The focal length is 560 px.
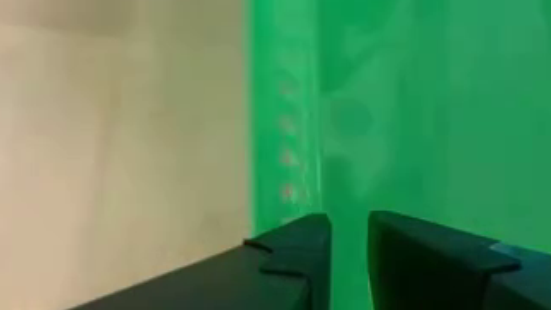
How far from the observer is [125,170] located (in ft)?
0.592

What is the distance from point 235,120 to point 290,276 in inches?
5.02

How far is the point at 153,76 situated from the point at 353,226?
0.083 meters

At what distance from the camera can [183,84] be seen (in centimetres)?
18.6

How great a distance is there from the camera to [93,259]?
17.6cm

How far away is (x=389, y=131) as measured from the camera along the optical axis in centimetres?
18.8

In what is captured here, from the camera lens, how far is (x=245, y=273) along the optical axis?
6.5 centimetres

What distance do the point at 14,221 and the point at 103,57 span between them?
59 mm

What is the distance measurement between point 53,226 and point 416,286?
0.434 feet

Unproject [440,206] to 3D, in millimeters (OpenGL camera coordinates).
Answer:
(56, -17, -188)

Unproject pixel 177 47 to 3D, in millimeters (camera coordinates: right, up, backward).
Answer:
(-33, 36, -187)

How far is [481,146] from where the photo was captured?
0.630 feet

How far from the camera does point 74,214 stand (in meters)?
0.177

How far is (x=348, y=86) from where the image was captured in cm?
18.7

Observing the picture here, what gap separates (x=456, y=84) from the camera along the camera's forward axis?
19.4cm

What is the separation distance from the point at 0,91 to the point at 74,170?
1.34 inches

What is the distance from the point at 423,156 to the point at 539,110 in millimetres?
48

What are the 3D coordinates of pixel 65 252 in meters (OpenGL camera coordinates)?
(-0.065, -0.030, -0.175)
